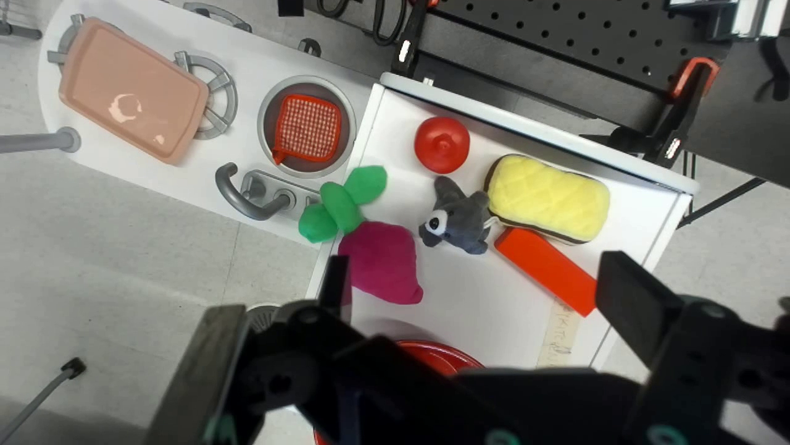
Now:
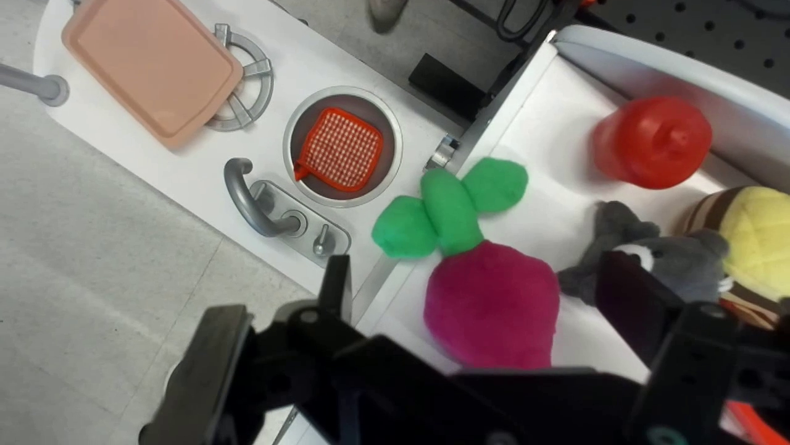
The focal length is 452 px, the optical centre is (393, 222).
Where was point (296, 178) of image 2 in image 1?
[277, 162]
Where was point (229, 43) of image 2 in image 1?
[191, 65]
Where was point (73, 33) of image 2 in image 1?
[67, 91]
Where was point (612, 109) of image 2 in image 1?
[425, 117]
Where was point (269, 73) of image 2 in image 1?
[230, 82]
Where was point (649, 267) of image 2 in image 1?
[444, 222]
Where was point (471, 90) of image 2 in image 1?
hidden
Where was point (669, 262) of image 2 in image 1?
[455, 218]
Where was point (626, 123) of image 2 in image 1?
[417, 140]
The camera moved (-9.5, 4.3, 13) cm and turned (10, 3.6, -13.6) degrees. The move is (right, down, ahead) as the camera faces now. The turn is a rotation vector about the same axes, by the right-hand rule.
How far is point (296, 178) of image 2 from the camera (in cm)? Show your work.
Match in image 1: (277, 162)
Lens distortion: small
Corrected for the turn = (277, 162) rotated by (-10, -3.6, 13.6) degrees = (256, 211)
Parallax in x = 256 - 296 = -40 px
Pixels from centre = 256 - 393 = -137 px
Depth = (focal length * move right - pixels from centre * move ahead) / parallax = (452 * (-9.5) - (-137) * 13) / (-40) = (-4294 - (-1781)) / (-40) = -2513 / (-40) = 62.8 cm
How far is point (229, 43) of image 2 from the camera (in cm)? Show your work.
Match in image 1: (191, 65)
Lens distortion: small
Corrected for the turn = (191, 65) rotated by (-10, -3.6, 13.6) degrees = (201, 101)
Parallax in y = 101 - 43 = 58 px
Pixels from centre = 101 - 222 = -121 px
Depth = (focal length * move down - pixels from centre * move ahead) / parallax = (452 * 4.3 - (-121) * 13) / 58 = (1943.6 - (-1573)) / 58 = 3516.6 / 58 = 60.6 cm
